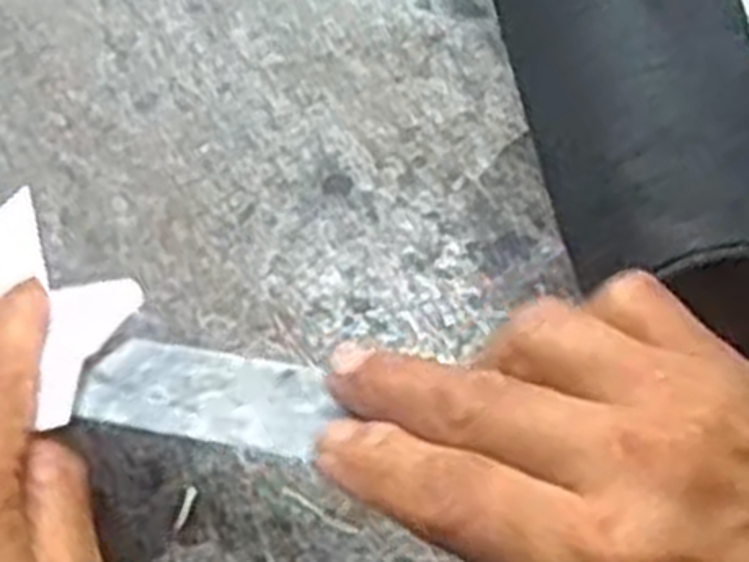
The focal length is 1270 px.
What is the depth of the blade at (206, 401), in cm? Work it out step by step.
Opposite edges: (88, 370), (335, 418)
True size: about 6.6 cm
Apparent size = sqrt((335 - 88)^2 + (418 - 370)^2) = 252 px
Distance = focal length * true size / apparent size = 1270 * 6.6 / 252 = 33.3 cm
